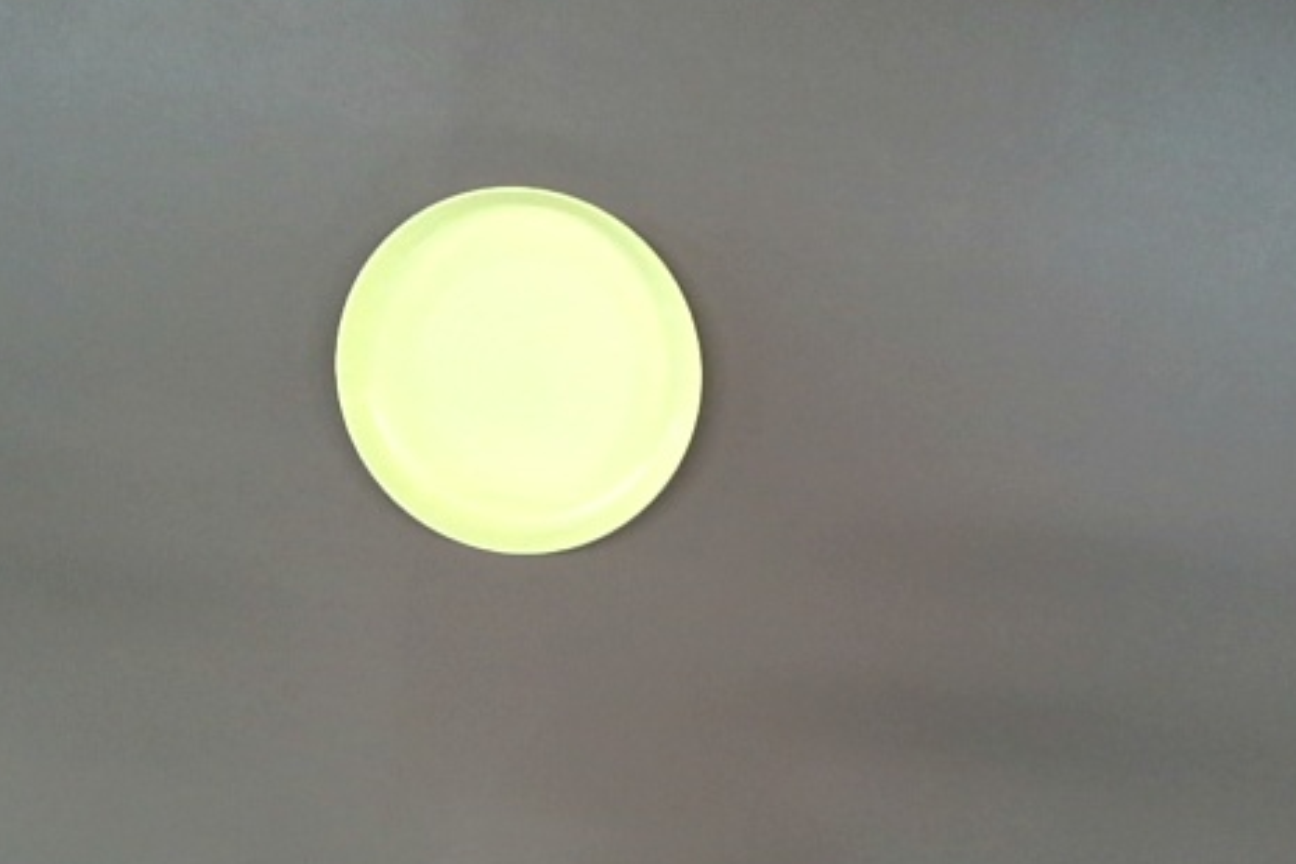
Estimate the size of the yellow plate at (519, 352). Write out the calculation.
Physical size ≈ 18.6 cm
Opposite edges: (387, 239), (647, 499)
Size in the image = √((647 − 387)² + (499 − 239)²) = 368 px
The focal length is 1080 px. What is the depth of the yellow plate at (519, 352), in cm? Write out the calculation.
Depth = focal length × physical size ÷ size in the image = 1080 × 18.6 ÷ 368 = 54.6 cm
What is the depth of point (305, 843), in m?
0.652
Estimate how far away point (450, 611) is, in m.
0.606
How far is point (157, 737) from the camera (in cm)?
62.8
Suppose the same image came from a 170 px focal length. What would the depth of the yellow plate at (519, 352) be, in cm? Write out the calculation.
Depth = focal length × physical size ÷ size in the image = 170 × 18.6 ÷ 368 = 8.6 cm
